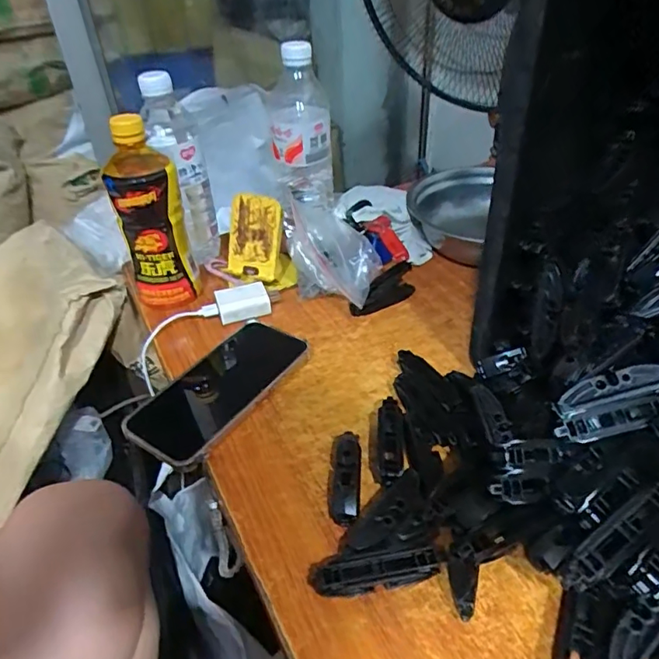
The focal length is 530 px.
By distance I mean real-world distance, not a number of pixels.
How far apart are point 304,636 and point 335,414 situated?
0.176 meters

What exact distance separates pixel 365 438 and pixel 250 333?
0.313 meters

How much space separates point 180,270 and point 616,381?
0.413 meters

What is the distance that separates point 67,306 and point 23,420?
0.470ft

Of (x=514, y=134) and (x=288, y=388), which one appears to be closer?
(x=514, y=134)

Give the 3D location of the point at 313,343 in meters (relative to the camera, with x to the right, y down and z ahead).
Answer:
(-0.016, 0.013, 0.523)

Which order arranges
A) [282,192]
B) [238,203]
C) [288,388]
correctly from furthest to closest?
[282,192] → [238,203] → [288,388]

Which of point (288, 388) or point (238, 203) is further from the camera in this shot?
point (238, 203)

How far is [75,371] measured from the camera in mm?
660

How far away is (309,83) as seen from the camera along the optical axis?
0.575 metres

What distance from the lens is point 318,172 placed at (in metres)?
0.629

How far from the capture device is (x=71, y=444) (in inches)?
30.49

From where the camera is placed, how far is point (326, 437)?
1.410ft

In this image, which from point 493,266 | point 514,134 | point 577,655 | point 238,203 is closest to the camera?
point 577,655

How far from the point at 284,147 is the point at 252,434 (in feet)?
1.114

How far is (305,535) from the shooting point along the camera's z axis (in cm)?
36.3

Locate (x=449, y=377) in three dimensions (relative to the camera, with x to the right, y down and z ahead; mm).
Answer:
(103, 41, 454)

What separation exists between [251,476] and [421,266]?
13.13 inches

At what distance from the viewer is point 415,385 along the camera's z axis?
44.7cm

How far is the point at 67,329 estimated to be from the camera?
0.640 meters

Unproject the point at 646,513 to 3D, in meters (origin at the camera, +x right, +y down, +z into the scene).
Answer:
(0.182, 0.105, 0.303)

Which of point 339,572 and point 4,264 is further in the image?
point 4,264

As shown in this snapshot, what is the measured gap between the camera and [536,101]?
33.2 centimetres
